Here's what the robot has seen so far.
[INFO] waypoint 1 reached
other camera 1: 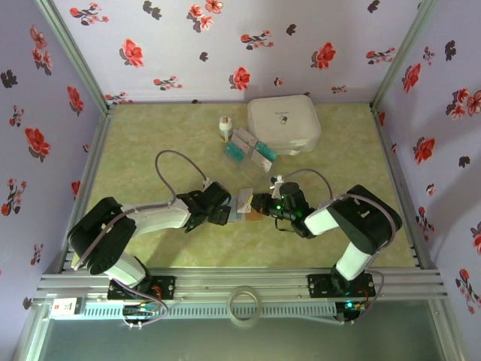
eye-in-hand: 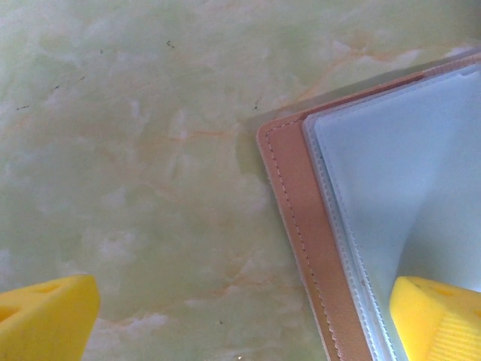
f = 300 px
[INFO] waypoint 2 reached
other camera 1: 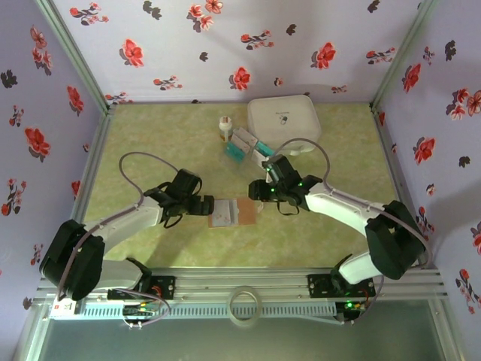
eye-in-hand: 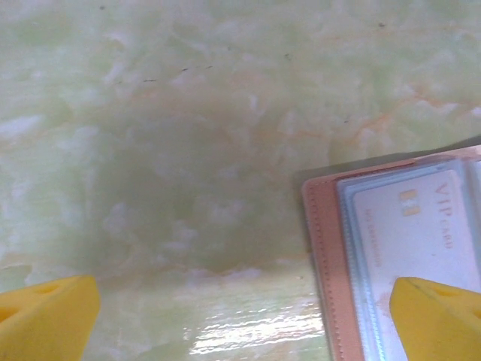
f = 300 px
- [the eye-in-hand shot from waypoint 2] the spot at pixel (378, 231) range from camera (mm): 141
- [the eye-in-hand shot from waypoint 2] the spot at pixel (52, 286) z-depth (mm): 82
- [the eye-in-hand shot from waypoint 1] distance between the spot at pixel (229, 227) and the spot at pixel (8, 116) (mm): 104
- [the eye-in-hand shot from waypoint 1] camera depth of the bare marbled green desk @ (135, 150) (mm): 115
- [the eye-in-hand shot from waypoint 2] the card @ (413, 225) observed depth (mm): 141
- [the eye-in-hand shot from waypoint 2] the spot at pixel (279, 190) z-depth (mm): 143
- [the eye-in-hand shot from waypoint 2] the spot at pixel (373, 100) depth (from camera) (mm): 150
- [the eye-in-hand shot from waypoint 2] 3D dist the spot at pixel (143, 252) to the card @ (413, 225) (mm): 129
